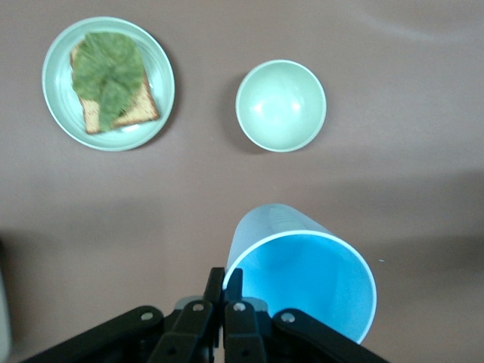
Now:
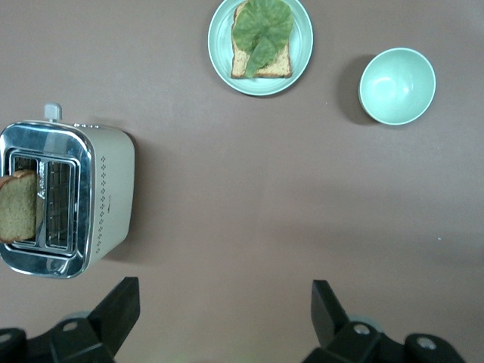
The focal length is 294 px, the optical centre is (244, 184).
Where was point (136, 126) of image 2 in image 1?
out of view
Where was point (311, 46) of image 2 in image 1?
[172, 78]
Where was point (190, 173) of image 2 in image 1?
[73, 255]
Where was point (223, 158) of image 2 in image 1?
[108, 228]
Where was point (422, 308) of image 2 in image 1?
[382, 340]
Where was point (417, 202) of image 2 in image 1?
[346, 225]
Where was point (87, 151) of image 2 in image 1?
out of view
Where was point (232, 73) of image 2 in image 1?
[87, 130]
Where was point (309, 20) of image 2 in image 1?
[161, 48]
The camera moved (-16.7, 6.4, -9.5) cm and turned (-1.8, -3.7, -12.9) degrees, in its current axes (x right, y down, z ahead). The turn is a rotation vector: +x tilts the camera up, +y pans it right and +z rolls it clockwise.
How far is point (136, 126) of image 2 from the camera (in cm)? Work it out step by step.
Same point in image 1: out of view, so can't triangulate
Estimated depth: about 60.7 cm
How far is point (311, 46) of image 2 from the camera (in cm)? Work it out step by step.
Same point in image 1: (172, 78)
Lens distortion: small
Without the rotation = (172, 78) rotated by (1.8, 3.7, 12.9) degrees = (217, 57)
Shift in x = 217 - 311 = -94 px
Pixels from centre = 217 - 244 = -27 px
Depth = (focal length * move right - pixels from centre * move ahead) / shift = (294 * (-16.7) - (-27) * (-9.5)) / (-94) = (-4909.8 - 256.5) / (-94) = -5166.3 / (-94) = 55.0 cm
